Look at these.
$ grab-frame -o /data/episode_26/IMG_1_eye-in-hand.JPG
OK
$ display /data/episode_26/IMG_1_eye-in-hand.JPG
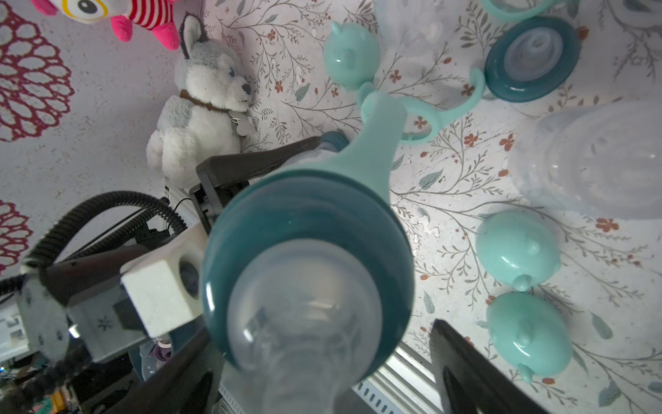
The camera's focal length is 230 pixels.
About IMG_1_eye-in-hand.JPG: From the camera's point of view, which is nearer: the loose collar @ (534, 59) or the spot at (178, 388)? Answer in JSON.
{"result": "spot at (178, 388)"}
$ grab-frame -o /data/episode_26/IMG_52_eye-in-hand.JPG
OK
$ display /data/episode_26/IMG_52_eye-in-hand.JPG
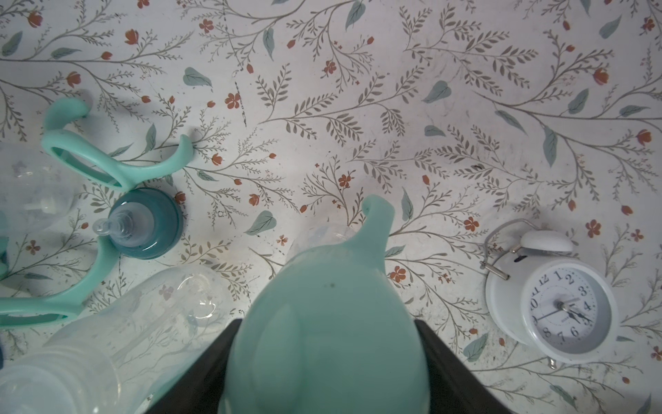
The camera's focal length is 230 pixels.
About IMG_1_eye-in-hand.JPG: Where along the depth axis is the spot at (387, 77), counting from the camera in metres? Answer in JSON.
{"result_m": 0.294}
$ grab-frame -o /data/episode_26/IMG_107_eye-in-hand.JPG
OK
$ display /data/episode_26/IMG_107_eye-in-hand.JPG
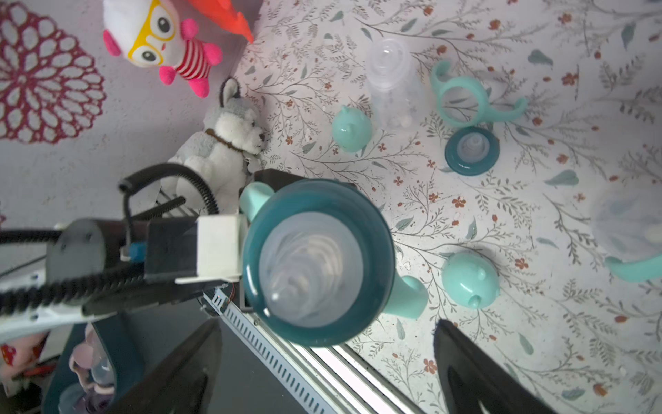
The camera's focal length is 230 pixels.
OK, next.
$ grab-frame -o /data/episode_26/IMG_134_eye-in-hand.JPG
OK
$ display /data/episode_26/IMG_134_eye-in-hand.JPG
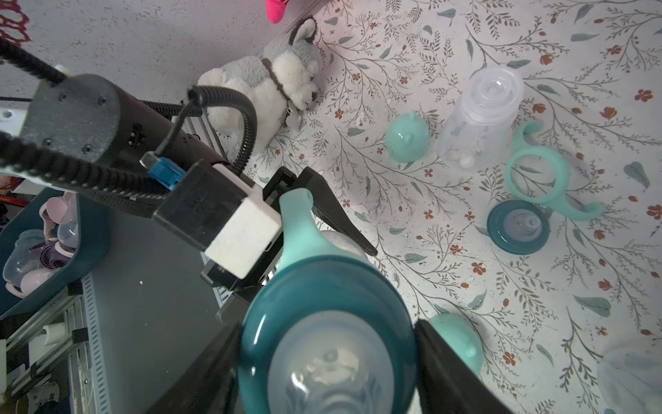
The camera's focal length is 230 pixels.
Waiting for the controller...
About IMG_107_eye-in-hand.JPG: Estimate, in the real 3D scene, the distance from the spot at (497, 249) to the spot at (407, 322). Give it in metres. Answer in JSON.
{"result_m": 0.161}
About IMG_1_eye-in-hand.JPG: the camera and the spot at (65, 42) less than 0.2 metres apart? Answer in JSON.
{"result": false}
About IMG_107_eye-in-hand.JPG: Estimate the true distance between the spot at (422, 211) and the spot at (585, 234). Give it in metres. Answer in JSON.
{"result_m": 0.190}
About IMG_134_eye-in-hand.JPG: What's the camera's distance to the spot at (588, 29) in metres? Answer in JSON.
{"result_m": 0.334}
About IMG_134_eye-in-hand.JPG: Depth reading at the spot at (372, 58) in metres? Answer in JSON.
{"result_m": 0.444}
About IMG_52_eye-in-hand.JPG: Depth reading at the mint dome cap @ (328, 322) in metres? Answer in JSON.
{"result_m": 0.069}
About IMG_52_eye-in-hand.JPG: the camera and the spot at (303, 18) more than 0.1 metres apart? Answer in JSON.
{"result": true}
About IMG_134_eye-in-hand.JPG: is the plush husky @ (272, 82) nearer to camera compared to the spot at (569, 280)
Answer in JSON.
{"result": false}
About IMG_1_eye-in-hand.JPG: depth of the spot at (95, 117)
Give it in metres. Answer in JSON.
{"result_m": 0.469}
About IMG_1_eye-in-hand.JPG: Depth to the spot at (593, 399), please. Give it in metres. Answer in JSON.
{"result_m": 0.237}
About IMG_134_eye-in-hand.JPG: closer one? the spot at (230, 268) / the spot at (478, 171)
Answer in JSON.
{"result": "spot at (230, 268)"}
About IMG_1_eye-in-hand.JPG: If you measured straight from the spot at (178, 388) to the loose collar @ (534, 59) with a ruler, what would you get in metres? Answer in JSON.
{"result_m": 0.310}
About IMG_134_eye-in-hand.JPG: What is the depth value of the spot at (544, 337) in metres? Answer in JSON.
{"result_m": 0.285}
